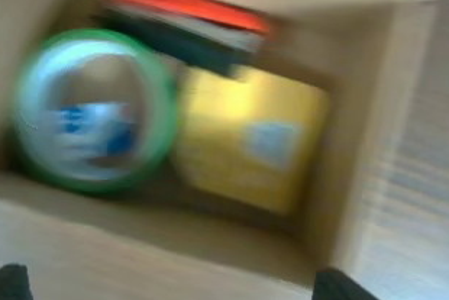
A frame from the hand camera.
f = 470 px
**Hey, how wide's the tape roll at <78, 45> (metres)? Round it. Leave out the unit.**
0.09

